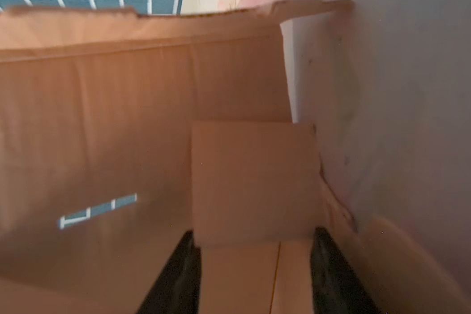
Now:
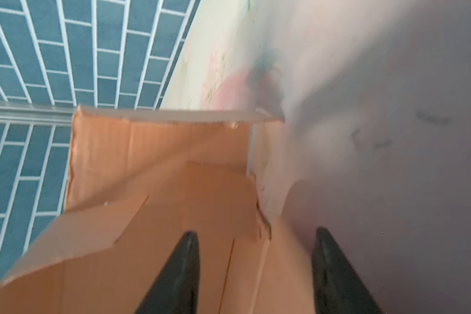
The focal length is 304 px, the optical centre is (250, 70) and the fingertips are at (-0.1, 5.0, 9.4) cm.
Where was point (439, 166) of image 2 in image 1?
out of view
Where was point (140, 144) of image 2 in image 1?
[103, 101]
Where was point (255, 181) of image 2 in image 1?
[316, 134]
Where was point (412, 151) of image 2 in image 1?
out of view
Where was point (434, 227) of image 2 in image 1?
out of view
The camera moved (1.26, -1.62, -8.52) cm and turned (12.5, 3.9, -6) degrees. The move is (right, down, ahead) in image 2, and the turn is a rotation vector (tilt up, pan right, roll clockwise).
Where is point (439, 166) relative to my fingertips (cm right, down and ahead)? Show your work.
Same point in image 1: out of view, so can't triangulate
Depth ≈ 8.3 cm
Right of the camera ≈ 5.2 cm
Down from the camera ≈ 2.4 cm
From the fingertips = (right, down, depth) − fingertips = (5.2, 2.4, 8.3) − (-0.1, 5.0, 9.4) = (5.3, -2.6, -1.1) cm
Between the fingers? no
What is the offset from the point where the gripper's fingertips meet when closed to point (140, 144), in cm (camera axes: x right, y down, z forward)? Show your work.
Same point in image 1: (103, 101)
Lens distortion: small
Without the rotation = (103, 101) rotated by (-12.5, -3.9, 6) degrees = (63, 155)
Parallax in x = 63 − 140 = -77 px
Pixels from centre = 63 − 250 = -187 px
Depth = (focal length × move right − pixels from centre × move ahead) ÷ parallax = (304 × 1.26 − (-187) × (-8.52)) ÷ (-77) = (383.04 − 1593.24) ÷ (-77) = -1210.2 ÷ (-77) = 15.7 cm
Right of the camera ≈ -5.7 cm
Down from the camera ≈ 3.6 cm
From the fingertips = (right, down, depth) − fingertips = (-5.7, 3.6, 15.7) − (-0.1, 5.0, 9.4) = (-5.6, -1.4, 6.3) cm
Between the fingers? no
